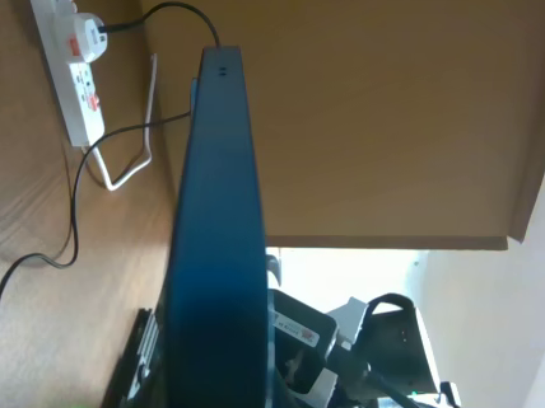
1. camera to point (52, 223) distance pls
437 mm
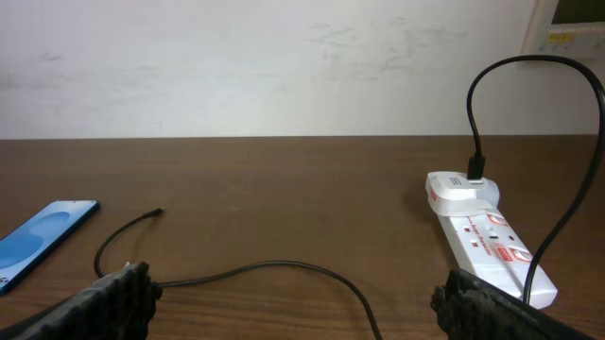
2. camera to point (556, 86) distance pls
541 mm
